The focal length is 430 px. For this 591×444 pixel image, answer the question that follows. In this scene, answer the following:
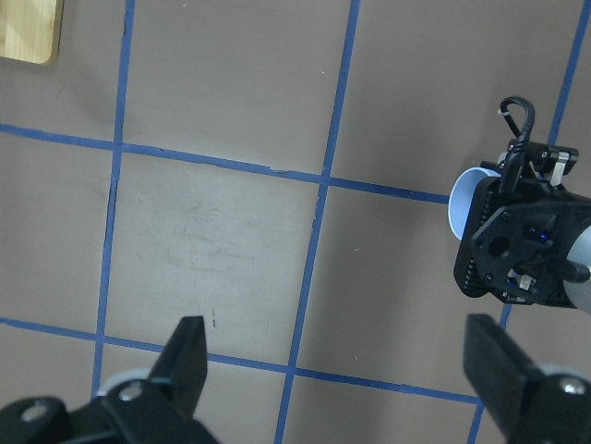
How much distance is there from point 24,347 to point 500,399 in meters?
0.58

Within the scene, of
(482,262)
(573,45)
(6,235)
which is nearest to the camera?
(482,262)

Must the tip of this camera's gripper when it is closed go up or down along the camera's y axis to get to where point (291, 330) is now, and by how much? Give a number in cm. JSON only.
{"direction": "down", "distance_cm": 9.4}

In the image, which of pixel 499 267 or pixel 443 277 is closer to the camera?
pixel 499 267

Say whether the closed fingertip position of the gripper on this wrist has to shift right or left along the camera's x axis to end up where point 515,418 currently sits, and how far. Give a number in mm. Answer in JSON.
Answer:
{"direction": "right", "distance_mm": 37}

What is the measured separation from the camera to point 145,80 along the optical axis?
475mm

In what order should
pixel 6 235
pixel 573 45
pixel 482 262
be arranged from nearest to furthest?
pixel 482 262, pixel 573 45, pixel 6 235

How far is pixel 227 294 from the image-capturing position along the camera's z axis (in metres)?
0.51

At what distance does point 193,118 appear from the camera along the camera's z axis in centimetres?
48.0

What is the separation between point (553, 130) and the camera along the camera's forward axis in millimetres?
472

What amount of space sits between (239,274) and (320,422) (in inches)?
8.41

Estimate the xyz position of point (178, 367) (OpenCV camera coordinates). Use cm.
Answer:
(-3.3, 3.9, 11.5)

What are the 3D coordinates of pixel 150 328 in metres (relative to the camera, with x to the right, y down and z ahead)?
(-0.184, 0.131, 0.524)

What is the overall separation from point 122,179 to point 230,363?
253 mm

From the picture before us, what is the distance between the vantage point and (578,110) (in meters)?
0.47

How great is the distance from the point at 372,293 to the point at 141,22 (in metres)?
0.40

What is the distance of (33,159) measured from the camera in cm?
49.2

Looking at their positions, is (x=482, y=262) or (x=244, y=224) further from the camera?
(x=244, y=224)

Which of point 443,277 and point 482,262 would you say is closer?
point 482,262

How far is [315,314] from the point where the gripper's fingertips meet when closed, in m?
0.36

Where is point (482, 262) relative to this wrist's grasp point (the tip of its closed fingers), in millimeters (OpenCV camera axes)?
(110, -10, 134)

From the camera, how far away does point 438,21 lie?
45.6 cm

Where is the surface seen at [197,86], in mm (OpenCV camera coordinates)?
(-116, -147, 474)

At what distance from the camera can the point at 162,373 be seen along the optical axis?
11.0cm

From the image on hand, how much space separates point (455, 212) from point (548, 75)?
0.18 meters

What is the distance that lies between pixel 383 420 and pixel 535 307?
22.8 centimetres

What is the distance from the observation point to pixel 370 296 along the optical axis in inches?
20.06
